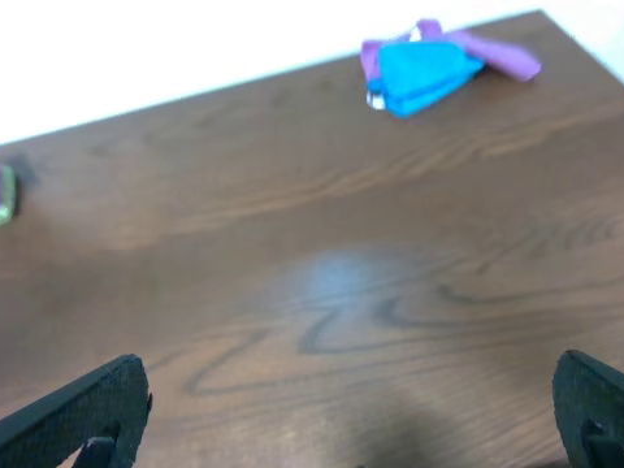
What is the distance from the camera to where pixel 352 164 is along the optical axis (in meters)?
0.635

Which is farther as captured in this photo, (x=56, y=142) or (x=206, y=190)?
(x=56, y=142)

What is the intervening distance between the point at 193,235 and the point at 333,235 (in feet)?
0.668

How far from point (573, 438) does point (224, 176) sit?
0.639m

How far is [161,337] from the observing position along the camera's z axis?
528 mm

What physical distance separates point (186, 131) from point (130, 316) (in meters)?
0.354

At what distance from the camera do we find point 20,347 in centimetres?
56.2

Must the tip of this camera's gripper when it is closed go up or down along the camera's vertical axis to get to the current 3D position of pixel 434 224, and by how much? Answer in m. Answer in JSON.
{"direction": "up", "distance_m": 0.047}

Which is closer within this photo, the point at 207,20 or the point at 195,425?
the point at 195,425

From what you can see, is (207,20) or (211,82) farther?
(211,82)

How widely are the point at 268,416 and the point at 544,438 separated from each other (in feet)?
0.889

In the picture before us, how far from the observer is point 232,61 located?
0.814 m

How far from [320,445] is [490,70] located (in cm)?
64.4

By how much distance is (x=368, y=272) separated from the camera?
1.709 feet

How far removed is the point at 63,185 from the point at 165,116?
0.212 meters

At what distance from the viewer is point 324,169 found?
0.641 meters

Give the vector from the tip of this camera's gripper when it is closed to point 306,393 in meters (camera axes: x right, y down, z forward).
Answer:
(-0.012, 0.135, 0.357)

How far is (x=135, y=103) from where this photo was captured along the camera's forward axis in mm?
850

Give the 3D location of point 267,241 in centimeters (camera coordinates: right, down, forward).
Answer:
(-6.0, 1.0, 58.3)

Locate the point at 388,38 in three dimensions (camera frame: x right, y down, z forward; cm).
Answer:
(15.0, -38.5, 81.5)

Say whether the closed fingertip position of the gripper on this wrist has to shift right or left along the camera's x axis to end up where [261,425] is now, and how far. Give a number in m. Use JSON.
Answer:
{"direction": "left", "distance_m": 0.058}

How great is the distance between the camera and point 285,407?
0.447 m

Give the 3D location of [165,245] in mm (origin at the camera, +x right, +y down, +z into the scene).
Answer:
(-206, 16, 614)

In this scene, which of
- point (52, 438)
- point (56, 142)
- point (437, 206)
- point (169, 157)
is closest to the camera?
point (52, 438)

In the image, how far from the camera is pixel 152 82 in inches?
32.48

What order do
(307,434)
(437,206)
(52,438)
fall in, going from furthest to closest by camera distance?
1. (437,206)
2. (307,434)
3. (52,438)

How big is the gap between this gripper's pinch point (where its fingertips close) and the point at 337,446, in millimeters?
365
